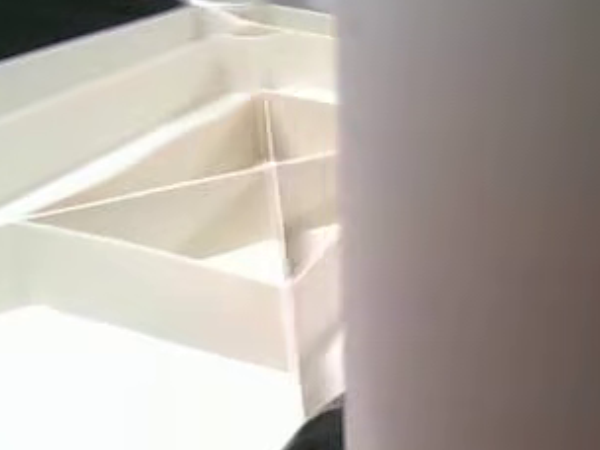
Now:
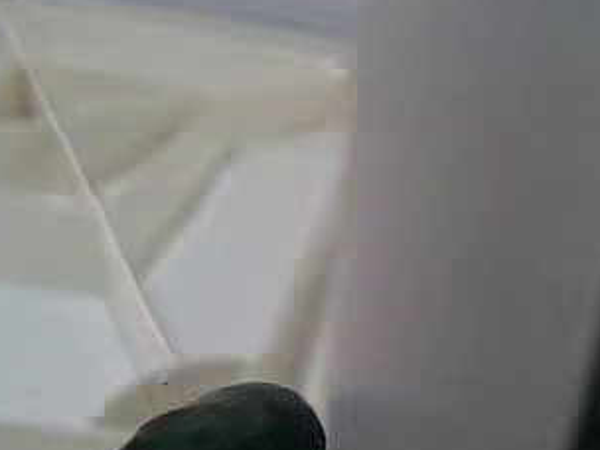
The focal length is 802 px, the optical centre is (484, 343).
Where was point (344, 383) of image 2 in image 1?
moved
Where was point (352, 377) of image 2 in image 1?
moved
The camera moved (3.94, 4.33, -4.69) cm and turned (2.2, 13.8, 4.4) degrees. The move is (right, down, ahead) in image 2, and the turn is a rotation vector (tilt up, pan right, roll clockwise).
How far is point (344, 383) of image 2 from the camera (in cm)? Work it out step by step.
Match in image 1: it moved, so can't triangulate
Estimated depth ≈ 9.6 cm
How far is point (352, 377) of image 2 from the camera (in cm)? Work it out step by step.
Match in image 1: it moved, so can't triangulate
Estimated depth ≈ 9.5 cm
